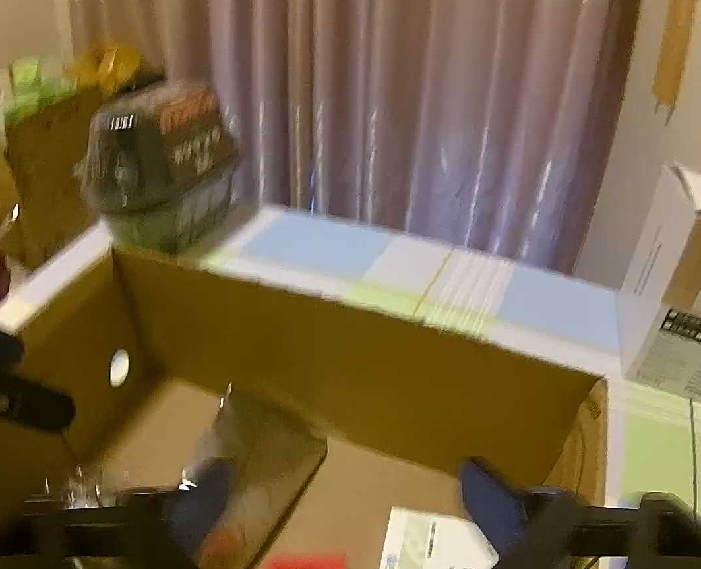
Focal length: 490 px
Query: Say the depth of pixel column 291, row 539. [millimetres] Leave out the unit.
Result: 281
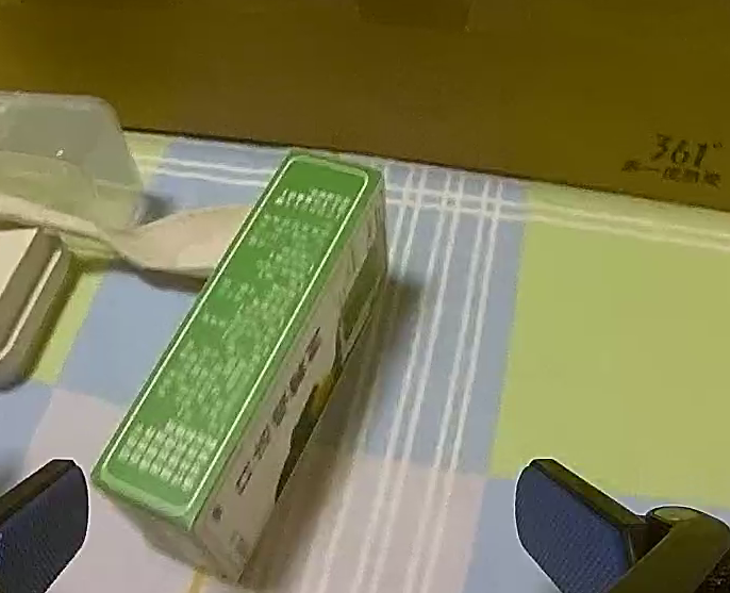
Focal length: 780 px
Query: Say the depth of pixel column 677, row 333. [millimetres] Leave out the unit.
Result: 256
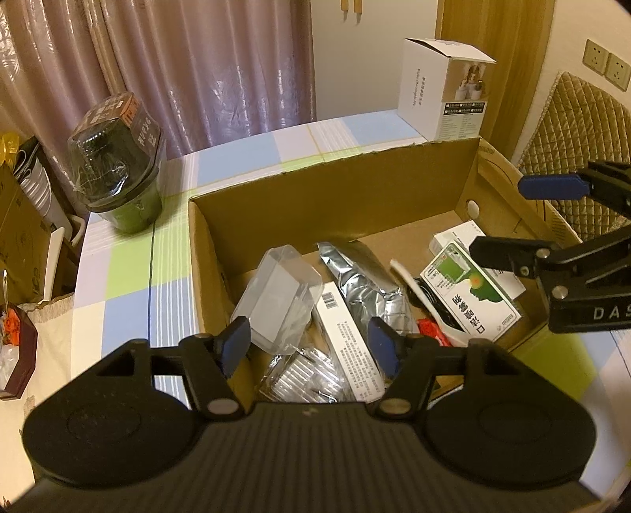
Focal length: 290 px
Query: Say the depth of pixel column 409, row 207. [millimetres] Leave out the unit.
Result: 336
